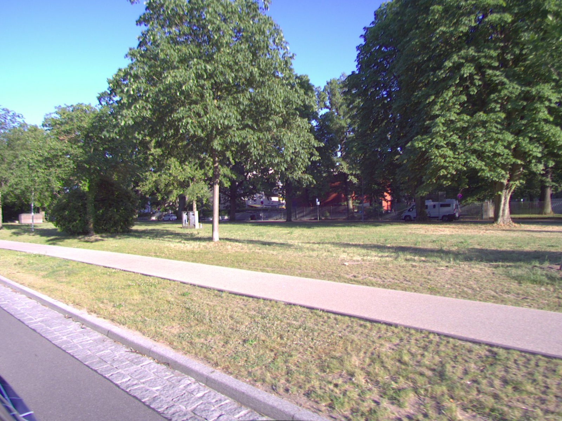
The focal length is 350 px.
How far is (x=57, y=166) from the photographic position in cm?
1672

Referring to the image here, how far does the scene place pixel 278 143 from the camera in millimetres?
12558

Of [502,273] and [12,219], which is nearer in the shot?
[502,273]

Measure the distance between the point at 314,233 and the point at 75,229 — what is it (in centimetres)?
1335

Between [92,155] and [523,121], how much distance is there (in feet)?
68.3

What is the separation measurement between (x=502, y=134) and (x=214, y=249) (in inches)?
565

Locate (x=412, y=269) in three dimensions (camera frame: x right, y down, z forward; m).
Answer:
(2.59, 1.13, 6.94)

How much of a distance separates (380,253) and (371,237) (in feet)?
19.5

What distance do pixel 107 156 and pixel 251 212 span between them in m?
56.3

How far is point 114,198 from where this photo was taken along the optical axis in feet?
69.2

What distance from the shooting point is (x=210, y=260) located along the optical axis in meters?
9.52

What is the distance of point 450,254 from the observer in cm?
971

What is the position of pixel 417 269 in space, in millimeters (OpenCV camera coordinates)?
(2674, 1131, 6899)

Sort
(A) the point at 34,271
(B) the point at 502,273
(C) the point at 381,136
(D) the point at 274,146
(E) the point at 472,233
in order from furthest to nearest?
(C) the point at 381,136, (E) the point at 472,233, (D) the point at 274,146, (A) the point at 34,271, (B) the point at 502,273

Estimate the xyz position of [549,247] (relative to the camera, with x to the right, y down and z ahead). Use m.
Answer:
(8.13, 1.08, 10.76)

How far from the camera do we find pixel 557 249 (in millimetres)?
10082

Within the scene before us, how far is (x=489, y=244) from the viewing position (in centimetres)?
1200

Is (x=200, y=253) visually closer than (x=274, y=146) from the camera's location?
Yes

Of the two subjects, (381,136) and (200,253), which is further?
(381,136)

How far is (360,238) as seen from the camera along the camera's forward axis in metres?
15.1

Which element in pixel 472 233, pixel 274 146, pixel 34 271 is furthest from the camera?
pixel 472 233

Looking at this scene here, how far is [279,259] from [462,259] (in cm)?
444

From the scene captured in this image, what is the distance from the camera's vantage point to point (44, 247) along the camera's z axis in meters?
15.7
